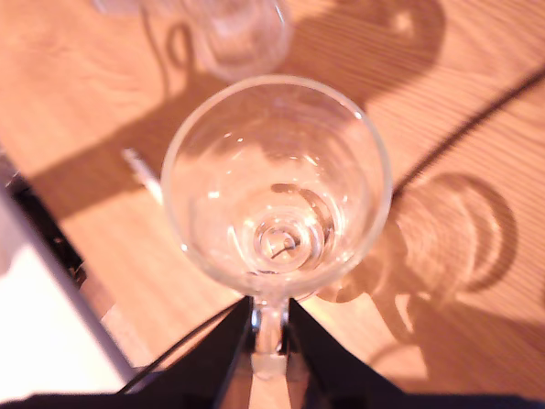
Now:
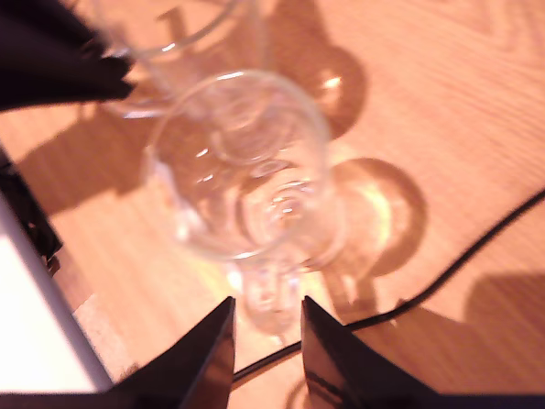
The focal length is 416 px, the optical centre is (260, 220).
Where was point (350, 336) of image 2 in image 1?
on the gripper
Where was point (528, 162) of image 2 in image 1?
[424, 129]
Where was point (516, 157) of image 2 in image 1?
[414, 125]
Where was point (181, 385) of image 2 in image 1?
on the gripper
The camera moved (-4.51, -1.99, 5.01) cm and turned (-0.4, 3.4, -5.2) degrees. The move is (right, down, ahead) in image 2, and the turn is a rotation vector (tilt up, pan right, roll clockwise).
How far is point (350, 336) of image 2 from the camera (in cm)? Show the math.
In image 1: it moves with the camera, so can't triangulate
Estimated depth ~ 10.3 cm
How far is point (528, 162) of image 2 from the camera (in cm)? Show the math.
In image 1: (424, 129)
Lens distortion: small
Corrected for the turn = (424, 129) rotated by (0.4, -3.4, 5.2) degrees = (404, 142)
Shift in x = 404 - 528 = -124 px
Pixels from centre = 404 - 260 = 144 px
Depth = (focal length * move right - pixels from centre * move ahead) / shift = (416 * (-4.51) - 144 * 5.01) / (-124) = (-1876.16 - 721.44) / (-124) = -2597.6 / (-124) = 20.9 cm
